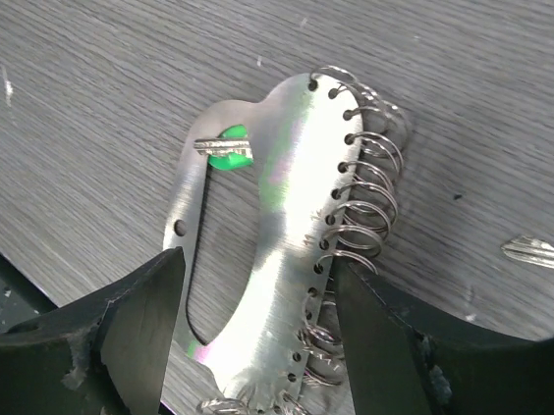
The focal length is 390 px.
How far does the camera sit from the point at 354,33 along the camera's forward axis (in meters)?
0.143

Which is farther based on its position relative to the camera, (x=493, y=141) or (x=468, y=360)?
(x=493, y=141)

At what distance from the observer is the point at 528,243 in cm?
12.7

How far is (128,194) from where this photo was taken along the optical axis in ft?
0.632

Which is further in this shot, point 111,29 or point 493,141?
point 111,29

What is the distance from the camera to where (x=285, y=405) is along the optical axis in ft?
0.537

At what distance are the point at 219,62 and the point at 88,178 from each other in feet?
0.317

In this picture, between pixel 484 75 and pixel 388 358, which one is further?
pixel 484 75

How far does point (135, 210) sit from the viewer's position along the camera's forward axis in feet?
0.629

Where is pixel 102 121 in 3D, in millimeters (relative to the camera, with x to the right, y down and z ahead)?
(-90, -45, 196)

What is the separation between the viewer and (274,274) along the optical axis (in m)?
0.158

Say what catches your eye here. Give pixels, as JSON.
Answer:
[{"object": "keyring", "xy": [277, 237]}]

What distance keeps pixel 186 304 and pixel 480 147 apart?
0.460 ft

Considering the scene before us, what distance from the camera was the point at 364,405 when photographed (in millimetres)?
106

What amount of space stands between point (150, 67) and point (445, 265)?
15.4 cm

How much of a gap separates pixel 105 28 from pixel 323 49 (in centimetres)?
11.5

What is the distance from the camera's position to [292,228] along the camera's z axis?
0.153 meters

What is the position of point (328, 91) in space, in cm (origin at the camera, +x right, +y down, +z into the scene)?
(1.9, -4.3, 14.4)
